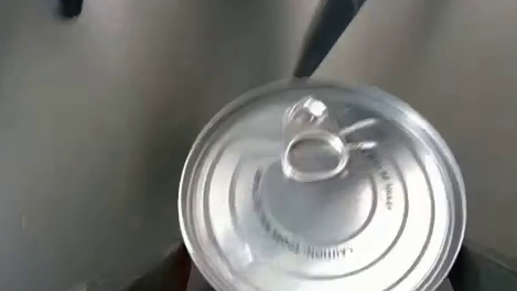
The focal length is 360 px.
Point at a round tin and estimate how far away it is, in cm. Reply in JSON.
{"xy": [322, 192], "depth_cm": 9.8}
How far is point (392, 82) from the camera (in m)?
0.180
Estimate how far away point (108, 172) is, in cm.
14.6
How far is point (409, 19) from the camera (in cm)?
20.4
